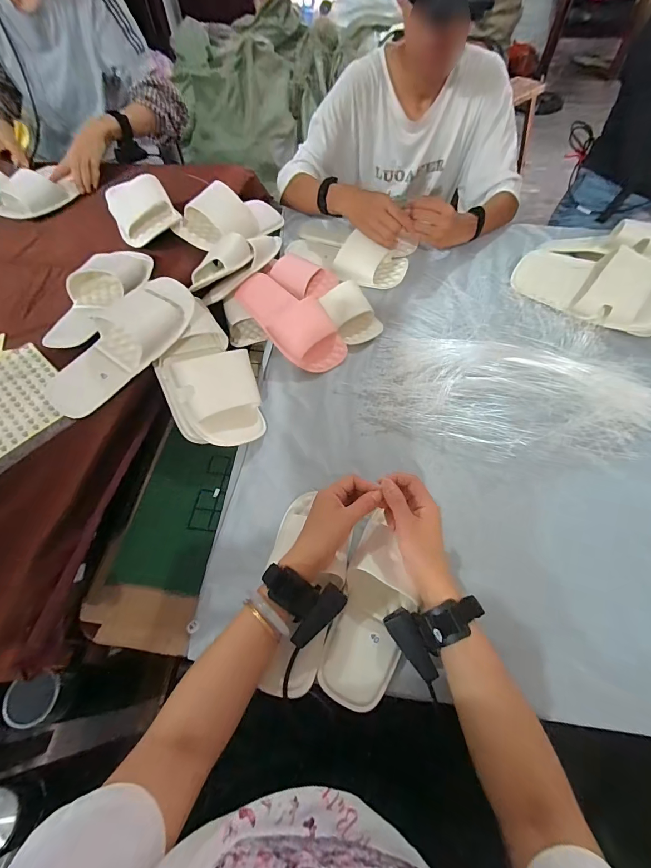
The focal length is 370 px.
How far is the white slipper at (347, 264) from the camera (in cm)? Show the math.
Edges: (298, 239), (398, 285)
Actual size across the line of sight ~ 22.9 cm
Size in the image = sqrt((398 - 298)**2 + (285 - 239)**2) = 110 px
Depth = focal length * actual size / size in the image = 370 * 22.9 / 110 = 77.0 cm
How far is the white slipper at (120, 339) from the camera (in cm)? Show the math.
Edges: (49, 402), (186, 288)
Actual size across the line of sight ~ 24.2 cm
Size in the image = sqrt((186 - 49)**2 + (402 - 288)**2) = 178 px
Depth = focal length * actual size / size in the image = 370 * 24.2 / 178 = 50.3 cm
